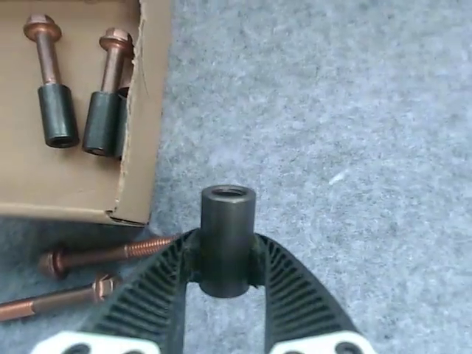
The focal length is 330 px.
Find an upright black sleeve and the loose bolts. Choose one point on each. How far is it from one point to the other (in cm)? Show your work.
Upright black sleeve: at (227, 221), depth ≈ 10.6 cm
Loose bolts: at (110, 254), depth ≈ 18.1 cm
Difference in the image plane ≈ 7.3 cm
Depth difference = 18.1 − 10.6 = 7.5 cm
Distance = √(difference in the image plane² + depth difference²) = √(7.3² + 7.5²) = 10.5 cm
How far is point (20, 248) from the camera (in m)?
0.192
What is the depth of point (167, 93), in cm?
20.7
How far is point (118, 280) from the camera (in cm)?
17.9
